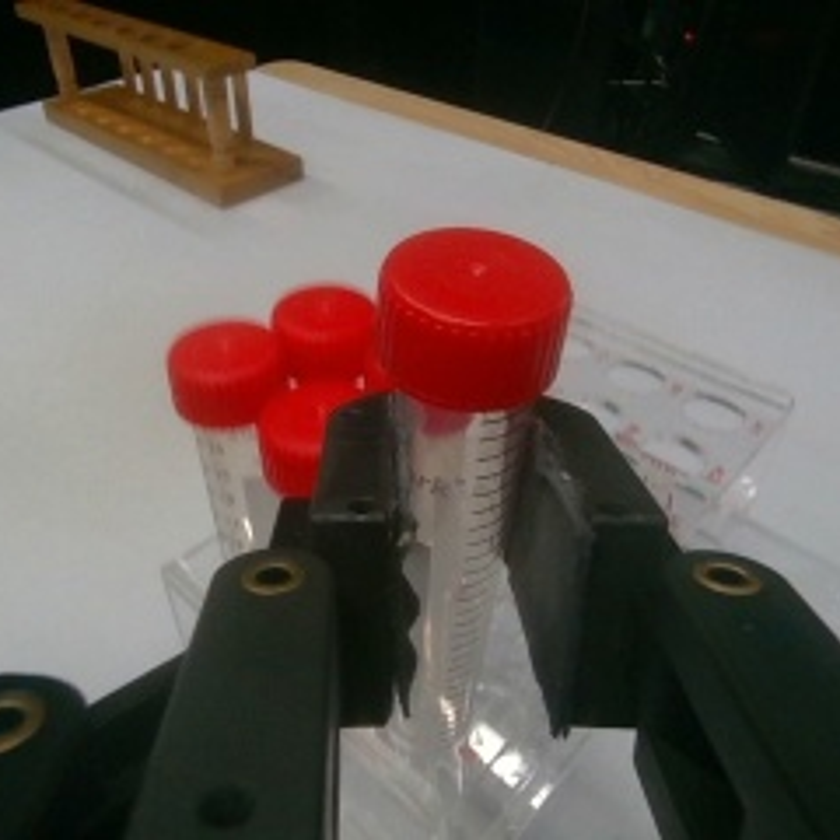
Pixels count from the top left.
1. Range to the red cap?
[1] 11.0 centimeters
[2] 16.8 centimeters
[3] 4.8 centimeters
[4] 7.3 centimeters
4
2. Give me the width of the red cap, please.
[1] 1.9 centimeters
[2] 8.1 centimeters
[3] 3.9 centimeters
1
3. For this image, determine the depth of the empty wooden tube rack.
[1] 25.1 centimeters
[2] 58.7 centimeters
[3] 38.4 centimeters
2
